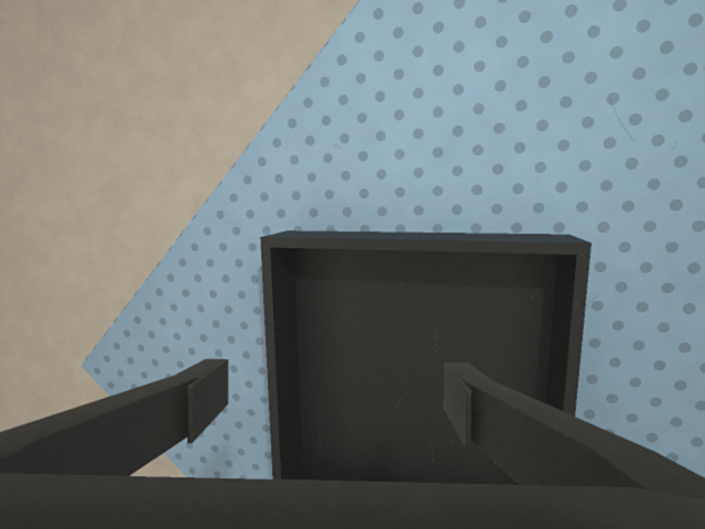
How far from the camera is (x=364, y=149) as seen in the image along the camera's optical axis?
293mm

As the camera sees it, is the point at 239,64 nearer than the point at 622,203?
No

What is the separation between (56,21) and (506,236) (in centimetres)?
150.0

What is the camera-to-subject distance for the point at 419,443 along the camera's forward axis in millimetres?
319

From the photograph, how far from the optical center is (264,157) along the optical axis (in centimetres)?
31.1

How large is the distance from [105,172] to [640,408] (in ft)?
4.59

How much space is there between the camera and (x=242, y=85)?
42.85 inches

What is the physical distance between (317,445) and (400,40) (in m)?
0.32

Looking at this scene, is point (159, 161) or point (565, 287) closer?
point (565, 287)

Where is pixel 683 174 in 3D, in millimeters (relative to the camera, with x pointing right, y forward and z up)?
(203, 250, 55)

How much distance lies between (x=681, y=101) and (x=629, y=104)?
27mm

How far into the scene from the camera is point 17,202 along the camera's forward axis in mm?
1338

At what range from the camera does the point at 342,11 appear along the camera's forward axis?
99.7 centimetres

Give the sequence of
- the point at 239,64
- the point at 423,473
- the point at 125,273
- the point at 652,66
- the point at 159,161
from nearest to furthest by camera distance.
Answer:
the point at 652,66
the point at 423,473
the point at 239,64
the point at 159,161
the point at 125,273

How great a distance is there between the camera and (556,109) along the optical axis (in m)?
0.26

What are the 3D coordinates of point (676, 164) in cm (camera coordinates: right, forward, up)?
(19.9, 25.0, 6.1)

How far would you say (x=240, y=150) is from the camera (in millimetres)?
1122
